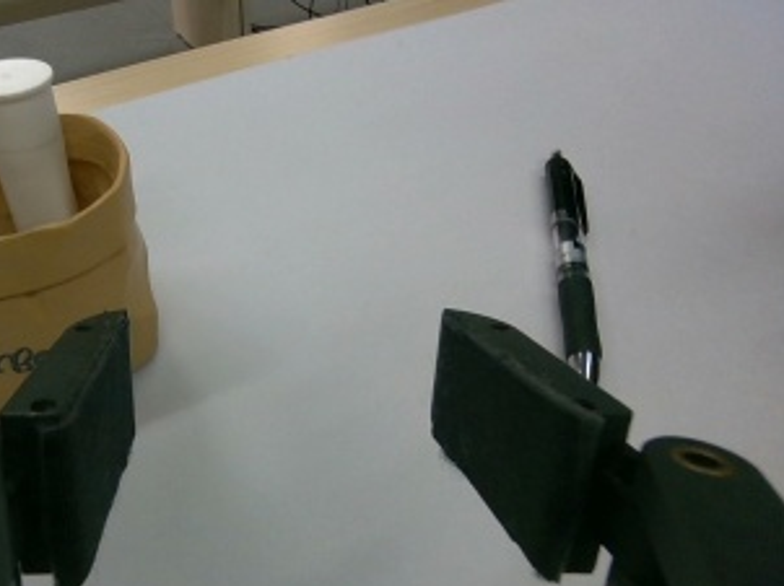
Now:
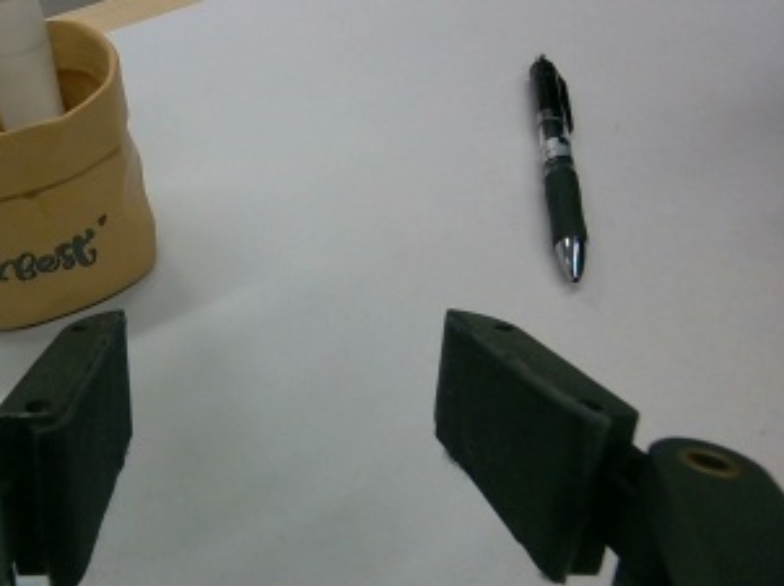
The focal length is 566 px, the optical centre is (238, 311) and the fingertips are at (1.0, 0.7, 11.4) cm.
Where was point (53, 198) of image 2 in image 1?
[54, 297]
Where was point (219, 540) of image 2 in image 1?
out of view
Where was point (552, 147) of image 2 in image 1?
[566, 251]
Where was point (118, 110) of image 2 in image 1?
[125, 211]
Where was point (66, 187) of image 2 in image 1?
[68, 287]
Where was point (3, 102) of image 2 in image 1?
[13, 196]
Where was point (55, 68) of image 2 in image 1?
[67, 161]
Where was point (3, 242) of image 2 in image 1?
[1, 337]
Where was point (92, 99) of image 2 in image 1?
[99, 203]
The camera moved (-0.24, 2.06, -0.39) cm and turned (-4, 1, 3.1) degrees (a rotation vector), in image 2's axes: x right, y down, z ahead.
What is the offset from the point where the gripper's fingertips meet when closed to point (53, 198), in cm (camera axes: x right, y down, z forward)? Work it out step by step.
Match in image 1: (54, 297)
Lens distortion: small
Corrected for the turn = (54, 297) rotated by (4, -1, -3.1) degrees = (41, 268)
Disparity in y = 268 - 198 = 70 px
Pixels from centre = 268 - 311 = -43 px
Depth = (focal length * move down - pixels from centre * move ahead) / disparity = (566 * 2.06 - (-43) * (-0.39)) / 70 = (1165.96 - 16.77) / 70 = 1149.19 / 70 = 16.4 cm
Right of the camera = (x - centre x) * depth / focal length = (53 - 238) * 16.4 / 566 = -5.4 cm
Down from the camera = (y - centre y) * depth / focal length = (198 - 311) * 16.4 / 566 = -3.3 cm
From the fingertips = (right, down, depth) - fingertips = (-5.4, -3.3, 16.4) - (1.0, 0.7, 11.4) = (-6.4, -4.0, 5.0) cm
If I closed now, would that point be between the fingertips? no
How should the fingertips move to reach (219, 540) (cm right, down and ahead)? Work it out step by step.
Match in image 1: out of view, so can't triangulate
Estimated depth ~ 15.5 cm
Right of the camera = (x - centre x) * depth / focal length = (219 - 238) * 15.5 / 566 = -0.5 cm
Down from the camera = (y - centre y) * depth / focal length = (540 - 311) * 15.5 / 566 = 6.3 cm
From the fingertips = (right, down, depth) - fingertips = (-0.5, 6.3, 15.5) - (1.0, 0.7, 11.4) = (-1.5, 5.6, 4.1) cm
If I closed now, would that point be between the fingertips? no
